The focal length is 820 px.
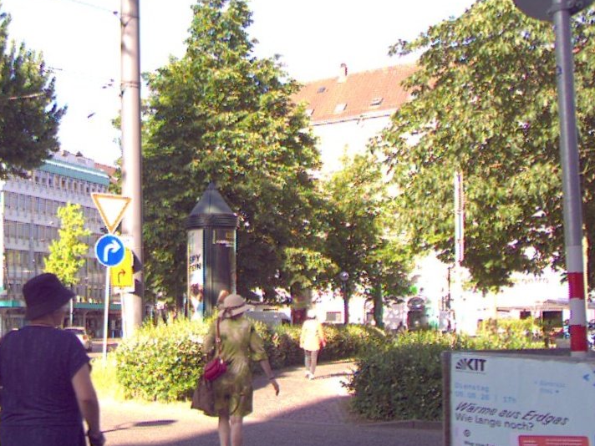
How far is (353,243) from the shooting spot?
150 ft

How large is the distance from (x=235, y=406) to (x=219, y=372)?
387 millimetres

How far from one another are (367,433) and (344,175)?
39.1 m

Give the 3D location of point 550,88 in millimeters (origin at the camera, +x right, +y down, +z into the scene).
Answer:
(963, -497, 3640)

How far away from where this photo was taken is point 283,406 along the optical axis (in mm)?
12330

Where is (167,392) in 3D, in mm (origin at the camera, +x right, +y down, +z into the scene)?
(-2123, 2694, 13499)

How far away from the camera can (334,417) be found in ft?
38.1

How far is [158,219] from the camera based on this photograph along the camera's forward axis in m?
30.5

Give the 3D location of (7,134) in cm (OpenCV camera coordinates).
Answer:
(-1500, -461, 4162)

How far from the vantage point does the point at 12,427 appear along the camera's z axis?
3.43 meters

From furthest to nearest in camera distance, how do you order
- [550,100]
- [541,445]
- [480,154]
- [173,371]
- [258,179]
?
[258,179] → [480,154] → [173,371] → [550,100] → [541,445]

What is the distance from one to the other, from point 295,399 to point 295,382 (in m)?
2.35

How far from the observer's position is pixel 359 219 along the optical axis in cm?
4625

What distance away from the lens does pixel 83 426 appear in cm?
355

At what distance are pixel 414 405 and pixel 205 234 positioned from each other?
1348 centimetres

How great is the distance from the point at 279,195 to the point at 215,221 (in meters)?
6.44

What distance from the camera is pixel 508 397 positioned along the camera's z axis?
346 cm

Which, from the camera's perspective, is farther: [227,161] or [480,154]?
[227,161]

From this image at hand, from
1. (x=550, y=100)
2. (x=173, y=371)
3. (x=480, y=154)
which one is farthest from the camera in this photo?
(x=480, y=154)

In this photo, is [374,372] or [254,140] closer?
[374,372]

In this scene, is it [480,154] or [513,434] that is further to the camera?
[480,154]

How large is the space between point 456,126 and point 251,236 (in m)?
12.8

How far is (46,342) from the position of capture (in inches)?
138
